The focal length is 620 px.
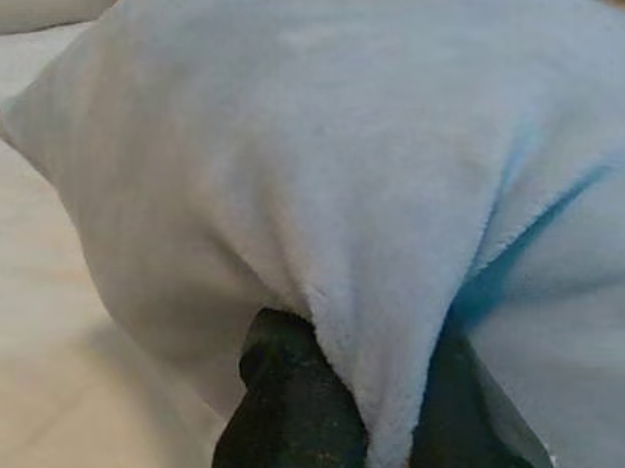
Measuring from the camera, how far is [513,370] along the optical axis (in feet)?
0.287

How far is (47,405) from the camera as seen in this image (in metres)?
0.342

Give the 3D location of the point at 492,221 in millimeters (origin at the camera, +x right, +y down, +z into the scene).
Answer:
(25, -2, 86)

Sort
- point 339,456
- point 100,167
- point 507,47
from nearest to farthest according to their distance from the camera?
point 339,456
point 507,47
point 100,167

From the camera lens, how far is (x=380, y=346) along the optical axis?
0.067 m

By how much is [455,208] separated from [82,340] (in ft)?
1.158

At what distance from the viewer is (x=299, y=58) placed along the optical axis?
0.124m

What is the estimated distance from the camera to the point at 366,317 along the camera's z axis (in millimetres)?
70

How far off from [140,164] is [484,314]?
0.327ft

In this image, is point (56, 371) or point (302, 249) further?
point (56, 371)

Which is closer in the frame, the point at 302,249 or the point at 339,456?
the point at 339,456

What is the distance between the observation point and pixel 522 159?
93 mm

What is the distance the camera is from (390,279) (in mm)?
73

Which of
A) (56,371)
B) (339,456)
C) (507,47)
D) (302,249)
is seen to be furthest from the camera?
(56,371)

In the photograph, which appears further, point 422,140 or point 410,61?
point 410,61

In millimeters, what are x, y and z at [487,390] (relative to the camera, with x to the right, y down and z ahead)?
(19, 17, 65)

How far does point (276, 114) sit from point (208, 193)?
0.060 feet

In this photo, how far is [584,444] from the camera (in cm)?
8.1

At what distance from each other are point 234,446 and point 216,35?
0.386 ft

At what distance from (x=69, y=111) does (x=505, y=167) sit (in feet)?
0.591

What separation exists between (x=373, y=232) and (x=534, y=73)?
0.055 metres

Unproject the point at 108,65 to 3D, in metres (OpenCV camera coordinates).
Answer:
(-0.065, -0.054, 0.199)

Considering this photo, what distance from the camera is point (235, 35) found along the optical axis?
0.149m
